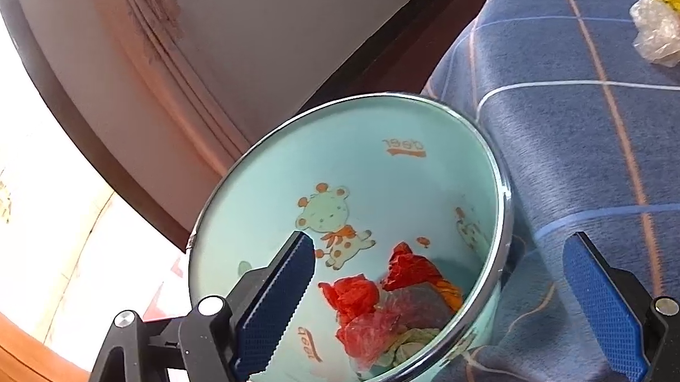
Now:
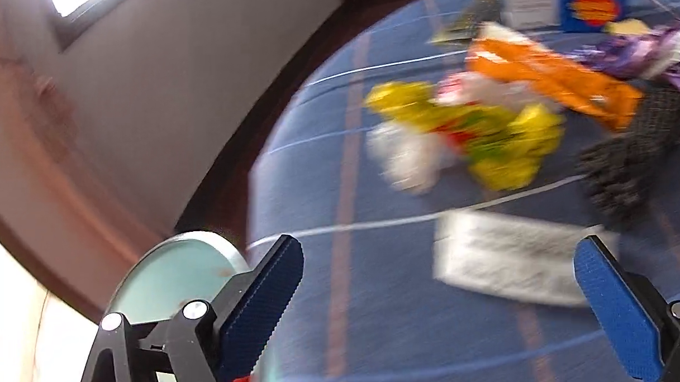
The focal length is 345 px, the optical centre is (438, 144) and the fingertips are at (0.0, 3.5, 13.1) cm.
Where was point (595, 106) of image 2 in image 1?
out of view
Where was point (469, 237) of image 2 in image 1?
out of view
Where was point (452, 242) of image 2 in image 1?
out of view
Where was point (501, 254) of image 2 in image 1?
out of view
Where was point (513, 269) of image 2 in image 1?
out of view
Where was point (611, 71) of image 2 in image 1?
out of view
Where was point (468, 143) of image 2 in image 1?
out of view
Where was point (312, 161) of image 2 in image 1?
[543, 33]
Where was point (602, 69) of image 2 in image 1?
out of view
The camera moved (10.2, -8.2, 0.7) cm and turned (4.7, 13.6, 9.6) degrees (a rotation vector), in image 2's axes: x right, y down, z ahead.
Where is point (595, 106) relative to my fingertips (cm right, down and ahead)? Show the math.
Match in image 1: out of view, so can't triangulate
Estimated depth ~ 21.6 cm
Right of the camera ~ 10.7 cm
Down from the camera ~ -2.5 cm
From the fingertips = (right, down, depth) - fingertips = (10.7, -2.5, 21.6) - (0.0, 3.5, 13.1) = (10.7, -6.0, 8.5) cm
Between the fingers? no
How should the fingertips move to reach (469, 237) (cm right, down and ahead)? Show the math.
Match in image 1: out of view, so can't triangulate
Estimated depth ~ 15.6 cm
Right of the camera = (x - centre x) * depth / focal length = (469 - 438) * 15.6 / 345 = 1.4 cm
Down from the camera = (y - centre y) * depth / focal length = (237 - 144) * 15.6 / 345 = 4.2 cm
From the fingertips = (right, down, depth) - fingertips = (1.4, 4.2, 15.6) - (0.0, 3.5, 13.1) = (1.4, 0.7, 2.5) cm
Between the fingers? no
